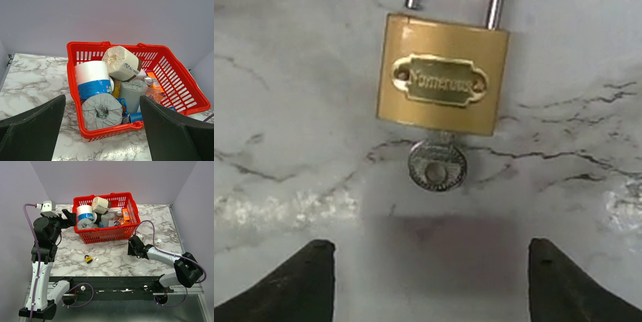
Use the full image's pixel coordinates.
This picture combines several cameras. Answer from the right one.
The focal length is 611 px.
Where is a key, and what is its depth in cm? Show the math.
Location: (437, 167)
Endpoints: (408, 169), (466, 160)
Size in pixels = √((466 - 408)² + (169 - 160)²) = 59 px
True size ≈ 1.6 cm
Depth = focal length · true size / size in pixels = 611 · 1.6 / 59 = 16.6 cm
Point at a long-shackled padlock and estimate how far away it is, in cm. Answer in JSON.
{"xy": [444, 77], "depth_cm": 14.7}
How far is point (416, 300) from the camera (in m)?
0.176
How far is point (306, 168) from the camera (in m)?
0.169
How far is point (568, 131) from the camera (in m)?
0.159
